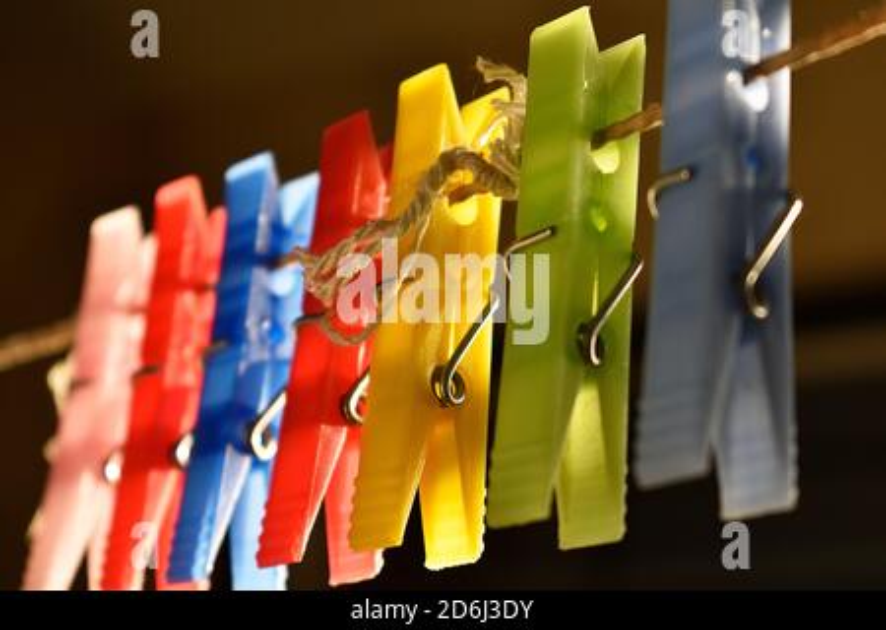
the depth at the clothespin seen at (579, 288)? About 33 centimetres from the camera.
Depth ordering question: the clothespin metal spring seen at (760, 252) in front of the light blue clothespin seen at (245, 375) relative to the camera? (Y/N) Y.
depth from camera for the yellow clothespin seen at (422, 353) Close to 34 centimetres.
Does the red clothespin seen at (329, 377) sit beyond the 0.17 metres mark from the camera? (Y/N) Y.
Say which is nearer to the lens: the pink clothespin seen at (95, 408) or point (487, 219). Point (487, 219) is closest.
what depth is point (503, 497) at Depth: 32 centimetres.
